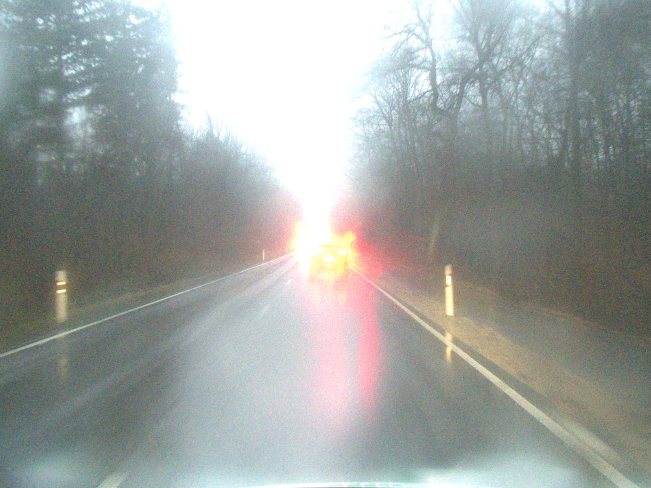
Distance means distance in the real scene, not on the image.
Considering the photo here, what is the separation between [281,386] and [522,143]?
26141 millimetres

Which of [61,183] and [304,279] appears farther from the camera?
[61,183]

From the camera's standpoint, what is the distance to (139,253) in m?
39.8

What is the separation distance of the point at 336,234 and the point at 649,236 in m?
12.9

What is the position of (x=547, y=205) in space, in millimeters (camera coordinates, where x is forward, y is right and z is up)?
(33106, 11286, 1866)

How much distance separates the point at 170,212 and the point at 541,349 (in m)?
41.7

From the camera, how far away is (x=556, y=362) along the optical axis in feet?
29.8

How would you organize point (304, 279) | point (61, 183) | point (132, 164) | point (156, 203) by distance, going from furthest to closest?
point (156, 203), point (132, 164), point (61, 183), point (304, 279)

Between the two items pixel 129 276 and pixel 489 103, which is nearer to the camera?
pixel 489 103

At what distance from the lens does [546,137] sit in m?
35.5

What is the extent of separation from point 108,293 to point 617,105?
23.2 meters

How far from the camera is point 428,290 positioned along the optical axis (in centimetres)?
1444

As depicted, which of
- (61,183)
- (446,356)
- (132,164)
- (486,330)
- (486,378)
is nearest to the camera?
(486,378)

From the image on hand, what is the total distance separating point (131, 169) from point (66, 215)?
586cm

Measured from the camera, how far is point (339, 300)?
27.5m

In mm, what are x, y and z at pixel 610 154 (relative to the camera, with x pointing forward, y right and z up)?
(19886, 8746, 2608)

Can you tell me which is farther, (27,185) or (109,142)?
(109,142)

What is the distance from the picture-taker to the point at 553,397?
22.5 ft

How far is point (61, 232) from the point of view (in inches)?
1391

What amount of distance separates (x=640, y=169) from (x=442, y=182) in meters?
21.3

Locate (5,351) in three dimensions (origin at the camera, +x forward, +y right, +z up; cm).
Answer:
(1059, -507, -163)

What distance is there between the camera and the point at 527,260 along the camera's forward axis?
29.2 metres

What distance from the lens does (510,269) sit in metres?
29.6
